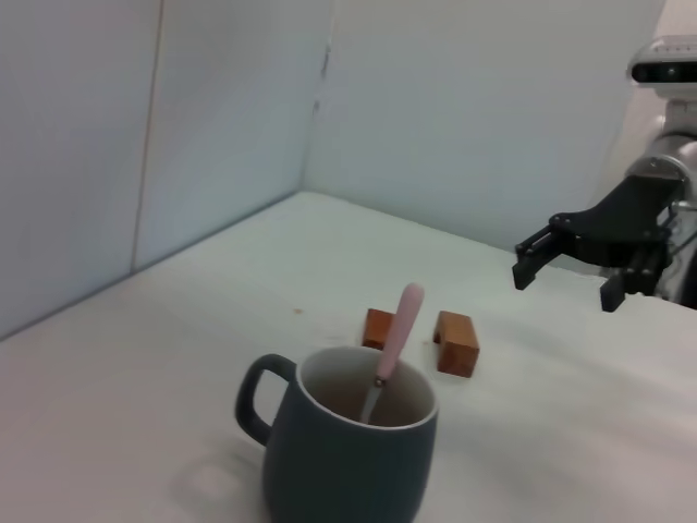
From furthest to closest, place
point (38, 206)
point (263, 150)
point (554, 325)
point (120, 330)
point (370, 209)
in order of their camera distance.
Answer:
point (370, 209) → point (263, 150) → point (554, 325) → point (120, 330) → point (38, 206)

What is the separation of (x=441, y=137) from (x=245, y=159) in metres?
0.290

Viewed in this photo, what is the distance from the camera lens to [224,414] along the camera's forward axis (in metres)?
0.448

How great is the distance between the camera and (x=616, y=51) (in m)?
0.822

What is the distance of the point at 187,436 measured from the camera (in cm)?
42.1

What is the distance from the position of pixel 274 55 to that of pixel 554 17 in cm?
35.2

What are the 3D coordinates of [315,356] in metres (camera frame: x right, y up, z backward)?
(-0.014, -0.052, -0.369)

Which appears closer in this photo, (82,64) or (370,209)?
(82,64)

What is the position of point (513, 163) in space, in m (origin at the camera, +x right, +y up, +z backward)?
(0.230, 0.134, -0.888)

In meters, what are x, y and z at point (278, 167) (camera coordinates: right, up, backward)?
(-0.081, 0.125, -0.852)

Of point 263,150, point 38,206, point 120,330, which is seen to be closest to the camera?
point 38,206

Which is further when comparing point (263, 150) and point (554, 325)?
point (263, 150)

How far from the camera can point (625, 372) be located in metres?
0.635

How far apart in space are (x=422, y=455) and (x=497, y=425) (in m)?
0.183

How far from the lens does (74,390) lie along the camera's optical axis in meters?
0.437

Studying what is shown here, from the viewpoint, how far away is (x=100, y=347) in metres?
0.490

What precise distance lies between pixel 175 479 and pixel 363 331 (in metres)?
0.250

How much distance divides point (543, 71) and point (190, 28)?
47.6 cm

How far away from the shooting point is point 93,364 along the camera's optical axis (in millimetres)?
468

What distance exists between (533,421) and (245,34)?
450 mm

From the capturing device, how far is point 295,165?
0.911m

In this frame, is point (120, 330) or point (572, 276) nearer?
point (120, 330)

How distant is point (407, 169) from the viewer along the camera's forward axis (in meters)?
0.923
